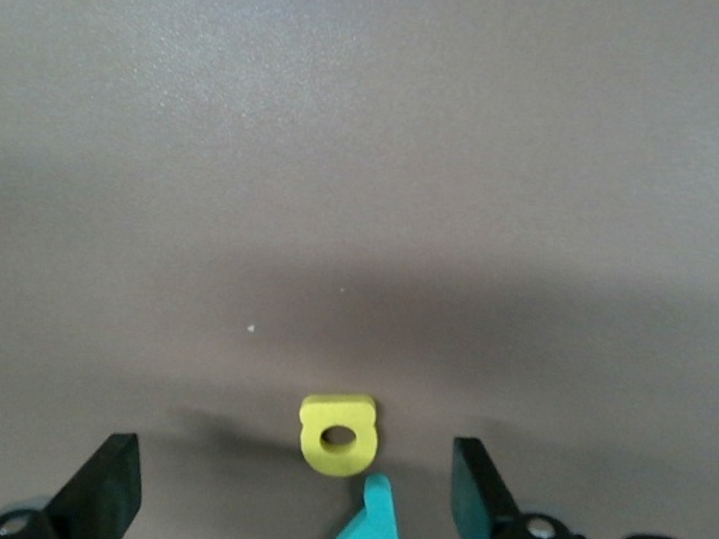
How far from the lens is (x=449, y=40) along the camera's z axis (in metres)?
0.163

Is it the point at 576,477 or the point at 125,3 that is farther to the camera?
the point at 576,477

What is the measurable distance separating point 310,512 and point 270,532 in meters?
0.016

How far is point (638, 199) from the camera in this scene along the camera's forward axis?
6.72 inches

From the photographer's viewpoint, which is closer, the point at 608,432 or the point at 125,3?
the point at 125,3

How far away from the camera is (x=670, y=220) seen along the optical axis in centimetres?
17.2

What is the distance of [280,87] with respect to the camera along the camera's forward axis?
165 millimetres

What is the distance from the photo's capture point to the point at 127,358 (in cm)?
17.9

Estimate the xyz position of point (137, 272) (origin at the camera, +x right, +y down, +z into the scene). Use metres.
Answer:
(-0.073, 0.001, 0.174)

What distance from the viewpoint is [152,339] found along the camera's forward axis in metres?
0.178

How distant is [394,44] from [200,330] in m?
0.109

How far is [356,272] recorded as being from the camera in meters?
0.174

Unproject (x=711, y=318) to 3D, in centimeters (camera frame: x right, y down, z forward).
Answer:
(11.2, 1.6, 17.7)

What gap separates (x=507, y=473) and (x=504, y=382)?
0.032m

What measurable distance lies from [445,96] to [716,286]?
0.105 meters

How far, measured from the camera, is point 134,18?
16.2 centimetres

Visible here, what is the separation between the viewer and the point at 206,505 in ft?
0.616

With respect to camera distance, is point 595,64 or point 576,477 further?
point 576,477

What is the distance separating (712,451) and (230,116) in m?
0.190

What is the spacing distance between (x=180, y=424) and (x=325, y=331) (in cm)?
5.9

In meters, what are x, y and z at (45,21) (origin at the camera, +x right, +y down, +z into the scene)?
(-0.098, -0.077, 0.162)
